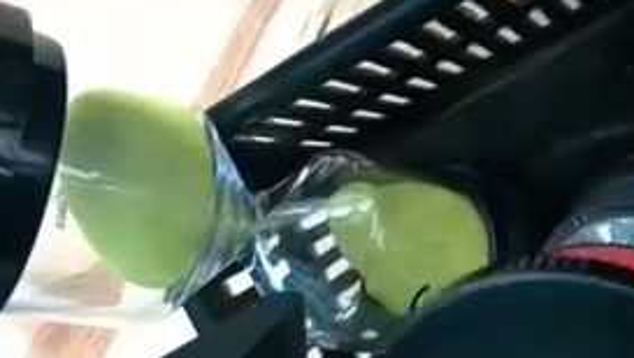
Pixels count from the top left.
The green-sand hourglass at (142,201) has a depth from the camera of one hundred millimetres.
Along the camera's viewing axis, the surface at (149,40) is one hundred ninety-three millimetres out.
The distance of the green-sand hourglass at (142,201) from the surface at (426,112) is about seventy-eight millimetres.
The distance from the camera to the surface at (519,19) is one hundred thirty-seven millimetres.
distance from the surface at (184,91) to the surface at (245,19) is roughly twenty-four millimetres
Relative to the camera, the surface at (184,91) sits at a depth of one hundred ninety-one millimetres.
Depth comparison of the surface at (245,19) and the surface at (54,242): the farther is the surface at (245,19).
